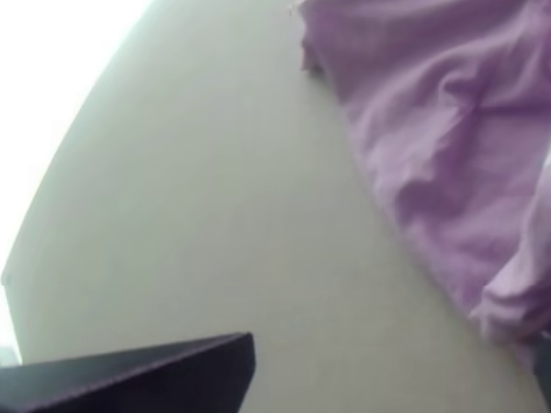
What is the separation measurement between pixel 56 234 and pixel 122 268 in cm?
12.7

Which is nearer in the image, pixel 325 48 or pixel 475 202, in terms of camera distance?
pixel 475 202

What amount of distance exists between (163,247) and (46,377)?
23.7 cm

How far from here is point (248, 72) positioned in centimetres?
29.2

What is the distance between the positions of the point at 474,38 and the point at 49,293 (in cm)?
38.0

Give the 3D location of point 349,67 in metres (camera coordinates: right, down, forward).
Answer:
(0.035, -0.068, 0.229)

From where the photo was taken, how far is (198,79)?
1.065ft

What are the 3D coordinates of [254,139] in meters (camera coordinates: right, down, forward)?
(-0.012, -0.037, 0.271)

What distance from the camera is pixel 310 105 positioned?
0.25 meters

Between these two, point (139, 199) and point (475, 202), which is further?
point (139, 199)

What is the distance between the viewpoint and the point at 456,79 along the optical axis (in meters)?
0.18

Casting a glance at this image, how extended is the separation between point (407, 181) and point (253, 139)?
108 mm

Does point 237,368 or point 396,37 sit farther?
point 396,37

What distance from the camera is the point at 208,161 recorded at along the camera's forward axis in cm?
29.1

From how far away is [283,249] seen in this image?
0.773ft

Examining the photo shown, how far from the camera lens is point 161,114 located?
34.0 cm

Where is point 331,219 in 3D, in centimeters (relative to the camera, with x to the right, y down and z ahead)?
(2.6, 0.6, 22.3)

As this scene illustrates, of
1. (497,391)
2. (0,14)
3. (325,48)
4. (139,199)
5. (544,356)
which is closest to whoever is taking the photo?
(544,356)

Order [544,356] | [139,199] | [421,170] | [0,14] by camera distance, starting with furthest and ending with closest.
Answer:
[0,14] > [139,199] > [421,170] > [544,356]

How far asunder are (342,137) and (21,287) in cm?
37.5

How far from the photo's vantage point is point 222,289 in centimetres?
25.5

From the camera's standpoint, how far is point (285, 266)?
23.2 cm

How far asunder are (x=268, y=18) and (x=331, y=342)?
205mm
